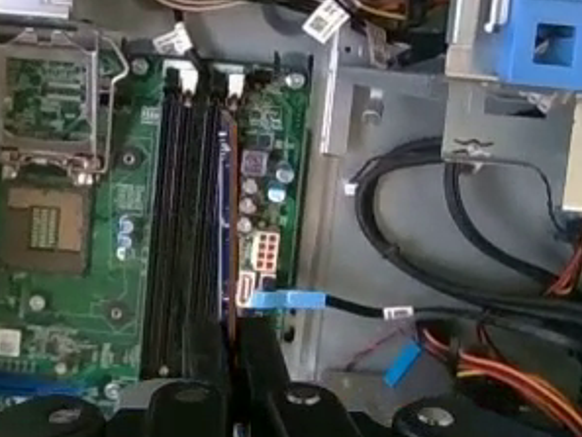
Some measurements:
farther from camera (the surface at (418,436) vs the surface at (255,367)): The surface at (255,367)
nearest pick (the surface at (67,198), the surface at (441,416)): The surface at (441,416)
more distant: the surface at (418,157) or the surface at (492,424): The surface at (418,157)
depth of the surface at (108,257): 366mm
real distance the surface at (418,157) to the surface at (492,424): 271mm
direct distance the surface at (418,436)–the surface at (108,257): 275mm
